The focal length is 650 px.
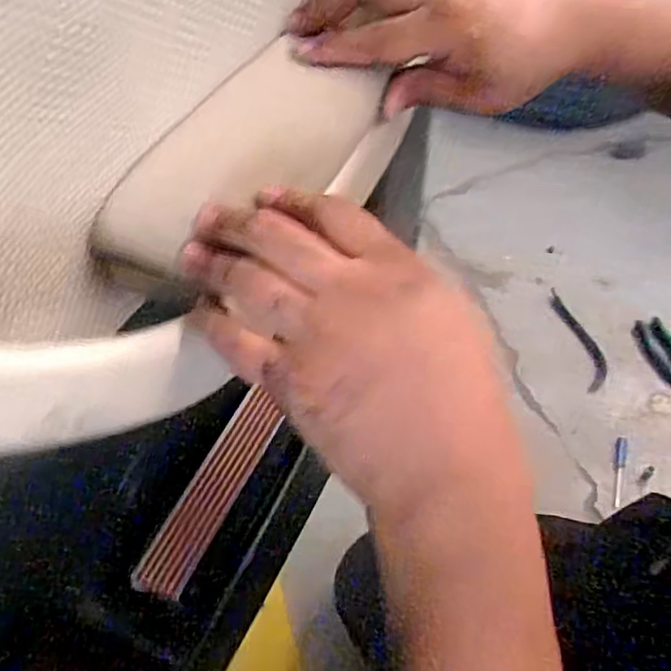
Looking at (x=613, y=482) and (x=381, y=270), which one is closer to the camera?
(x=381, y=270)

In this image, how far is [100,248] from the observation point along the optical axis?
1.037 ft

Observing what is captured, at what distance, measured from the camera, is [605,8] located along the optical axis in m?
0.41

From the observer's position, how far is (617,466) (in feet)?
3.50

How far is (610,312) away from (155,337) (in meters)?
1.20

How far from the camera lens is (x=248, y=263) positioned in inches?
10.38

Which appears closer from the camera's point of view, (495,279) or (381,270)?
(381,270)

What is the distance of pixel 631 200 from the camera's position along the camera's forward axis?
1.43m

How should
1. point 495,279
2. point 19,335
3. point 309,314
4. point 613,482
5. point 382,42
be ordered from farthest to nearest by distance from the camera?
point 495,279
point 613,482
point 382,42
point 19,335
point 309,314

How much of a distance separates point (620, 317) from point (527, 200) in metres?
0.35

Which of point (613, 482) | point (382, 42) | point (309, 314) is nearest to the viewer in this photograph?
point (309, 314)

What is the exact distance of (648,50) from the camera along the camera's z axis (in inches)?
16.66

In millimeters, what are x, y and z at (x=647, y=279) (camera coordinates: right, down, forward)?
(629, -112, 1318)

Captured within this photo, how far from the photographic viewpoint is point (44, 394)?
22.8cm

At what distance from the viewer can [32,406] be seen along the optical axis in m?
0.23

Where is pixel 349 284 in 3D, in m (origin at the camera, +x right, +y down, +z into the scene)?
(0.006, -0.020, 0.256)

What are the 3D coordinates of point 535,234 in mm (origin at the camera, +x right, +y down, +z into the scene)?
(434, -219, 1413)

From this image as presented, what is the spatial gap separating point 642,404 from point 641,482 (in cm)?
15.5

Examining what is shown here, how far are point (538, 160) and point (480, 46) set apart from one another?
4.094ft

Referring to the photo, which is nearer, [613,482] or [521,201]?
[613,482]

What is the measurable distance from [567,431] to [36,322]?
990 mm

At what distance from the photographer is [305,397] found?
0.813 feet

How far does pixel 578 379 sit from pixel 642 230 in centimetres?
40.9
